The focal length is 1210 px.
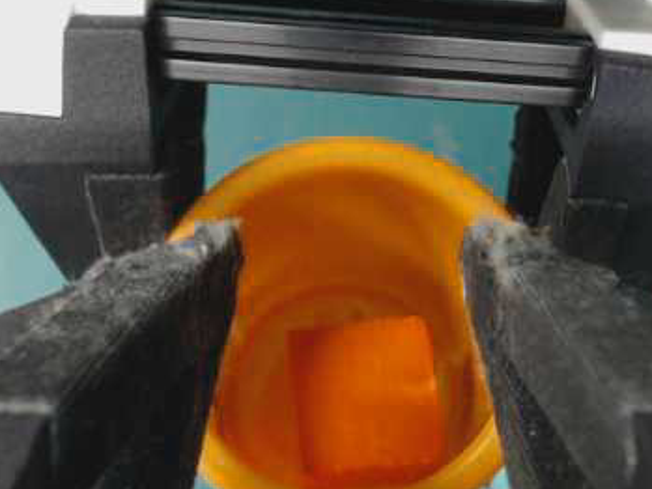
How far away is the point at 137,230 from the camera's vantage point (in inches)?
6.04

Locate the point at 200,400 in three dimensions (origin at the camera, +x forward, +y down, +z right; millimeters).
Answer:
(131, 17, -13)

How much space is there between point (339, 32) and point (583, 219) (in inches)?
1.48

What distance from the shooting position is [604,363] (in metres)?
0.092

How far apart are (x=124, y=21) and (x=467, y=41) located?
41 millimetres

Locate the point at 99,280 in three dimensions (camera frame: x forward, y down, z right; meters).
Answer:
(0.120, 0.004, -0.022)

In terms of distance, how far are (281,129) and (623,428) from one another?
255 millimetres

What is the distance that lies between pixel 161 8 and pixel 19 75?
0.73 inches

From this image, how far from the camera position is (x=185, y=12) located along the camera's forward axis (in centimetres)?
14.7

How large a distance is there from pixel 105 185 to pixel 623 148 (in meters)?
0.063

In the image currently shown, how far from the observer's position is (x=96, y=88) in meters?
0.144

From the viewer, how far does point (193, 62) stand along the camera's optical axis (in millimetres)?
149

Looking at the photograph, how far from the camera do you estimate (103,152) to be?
0.147 metres

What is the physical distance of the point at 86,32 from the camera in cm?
14.1

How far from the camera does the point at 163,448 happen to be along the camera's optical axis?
0.121 metres

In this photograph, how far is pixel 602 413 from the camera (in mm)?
87

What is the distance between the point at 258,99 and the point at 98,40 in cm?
19.5

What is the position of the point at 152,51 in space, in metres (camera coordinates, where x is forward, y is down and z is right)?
(0.146, -0.023, -0.021)
